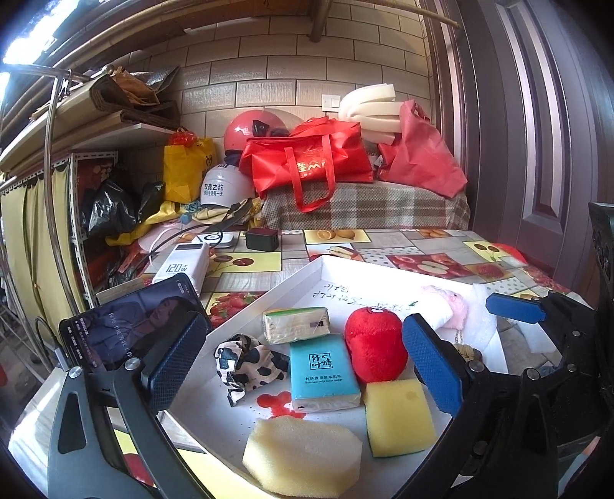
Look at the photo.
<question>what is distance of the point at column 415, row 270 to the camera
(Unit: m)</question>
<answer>0.402</answer>
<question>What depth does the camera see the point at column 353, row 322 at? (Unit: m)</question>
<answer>0.173</answer>
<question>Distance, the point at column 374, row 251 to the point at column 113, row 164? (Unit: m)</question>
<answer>1.103</answer>
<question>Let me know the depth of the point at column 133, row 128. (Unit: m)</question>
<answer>0.506</answer>
